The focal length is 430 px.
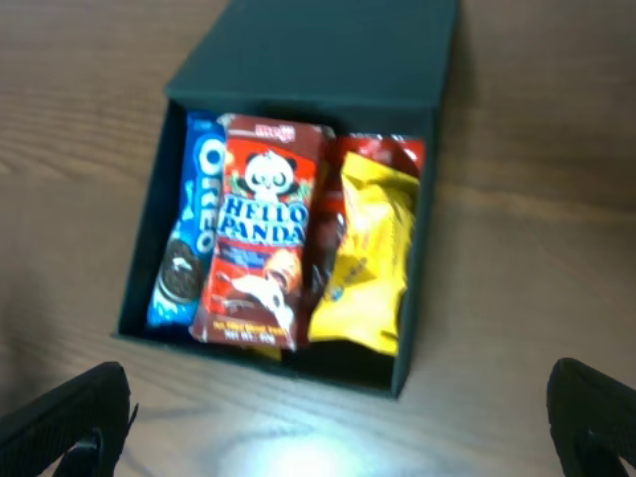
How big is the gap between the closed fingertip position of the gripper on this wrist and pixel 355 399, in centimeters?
24.6

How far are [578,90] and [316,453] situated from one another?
1.110 feet

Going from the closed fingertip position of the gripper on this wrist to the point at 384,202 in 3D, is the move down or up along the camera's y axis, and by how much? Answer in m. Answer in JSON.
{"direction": "up", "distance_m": 0.056}

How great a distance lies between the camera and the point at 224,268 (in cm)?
26.2

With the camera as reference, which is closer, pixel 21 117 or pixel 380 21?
pixel 380 21

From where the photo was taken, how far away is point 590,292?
291 millimetres

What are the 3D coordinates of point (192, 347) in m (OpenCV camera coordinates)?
(-0.085, 0.074, 0.295)

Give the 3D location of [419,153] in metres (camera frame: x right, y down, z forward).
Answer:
(0.072, -0.061, 0.304)

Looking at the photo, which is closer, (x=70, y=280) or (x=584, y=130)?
(x=584, y=130)

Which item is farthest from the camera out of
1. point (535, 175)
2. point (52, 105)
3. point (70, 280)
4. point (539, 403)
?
point (52, 105)

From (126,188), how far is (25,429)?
373 millimetres

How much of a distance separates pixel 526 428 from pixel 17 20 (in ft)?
2.11

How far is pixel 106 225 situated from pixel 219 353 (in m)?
0.20

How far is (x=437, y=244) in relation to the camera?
32.4 cm

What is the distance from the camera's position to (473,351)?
30.7 centimetres

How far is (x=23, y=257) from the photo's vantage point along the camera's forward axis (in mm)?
431

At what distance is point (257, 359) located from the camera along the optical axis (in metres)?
0.28

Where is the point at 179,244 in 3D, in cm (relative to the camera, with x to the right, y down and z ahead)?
(-9.9, 0.4, 31.0)

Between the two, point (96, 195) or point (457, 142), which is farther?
point (96, 195)

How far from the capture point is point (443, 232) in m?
0.33

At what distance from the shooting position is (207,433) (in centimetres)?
35.1

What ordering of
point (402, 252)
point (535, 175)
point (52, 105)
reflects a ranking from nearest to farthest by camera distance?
point (402, 252)
point (535, 175)
point (52, 105)

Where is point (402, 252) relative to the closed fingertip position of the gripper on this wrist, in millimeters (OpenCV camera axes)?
(46, -26, 154)

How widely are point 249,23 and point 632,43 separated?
0.976 feet

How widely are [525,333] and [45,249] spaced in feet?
1.43

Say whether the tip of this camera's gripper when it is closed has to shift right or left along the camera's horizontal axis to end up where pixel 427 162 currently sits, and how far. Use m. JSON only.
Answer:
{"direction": "right", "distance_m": 0.067}

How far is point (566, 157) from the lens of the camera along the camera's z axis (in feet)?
1.02
